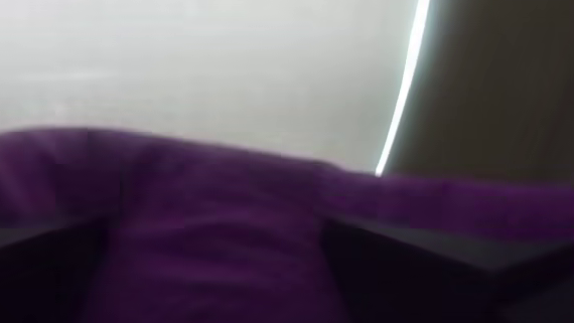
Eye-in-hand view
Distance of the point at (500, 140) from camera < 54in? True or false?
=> true
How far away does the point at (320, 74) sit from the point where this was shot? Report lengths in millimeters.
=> about 505mm
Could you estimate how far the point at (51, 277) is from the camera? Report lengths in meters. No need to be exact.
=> about 0.06m
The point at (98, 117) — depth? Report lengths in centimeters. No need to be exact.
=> about 40cm
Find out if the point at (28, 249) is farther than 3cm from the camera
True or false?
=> true
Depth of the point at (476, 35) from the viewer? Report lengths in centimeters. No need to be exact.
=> about 55cm
